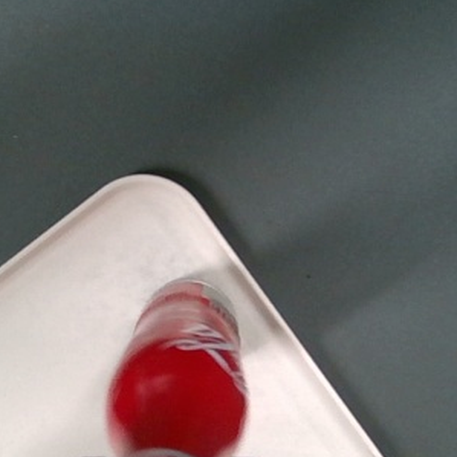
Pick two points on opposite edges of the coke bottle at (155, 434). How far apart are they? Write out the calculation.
True size ≈ 4.1 cm
Endpoints: (110, 434), (239, 434)
Size in the image = 239 - 110 = 129 px
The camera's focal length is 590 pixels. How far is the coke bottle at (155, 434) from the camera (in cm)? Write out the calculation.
Depth = focal length × true size / size in the image = 590 × 4.1 / 129 = 18.8 cm
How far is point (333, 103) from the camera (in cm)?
29.0
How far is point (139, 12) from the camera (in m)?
0.28
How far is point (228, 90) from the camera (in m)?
0.29
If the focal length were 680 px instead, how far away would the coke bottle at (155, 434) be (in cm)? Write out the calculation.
Depth = focal length × true size / size in the image = 680 × 4.1 / 129 = 21.6 cm
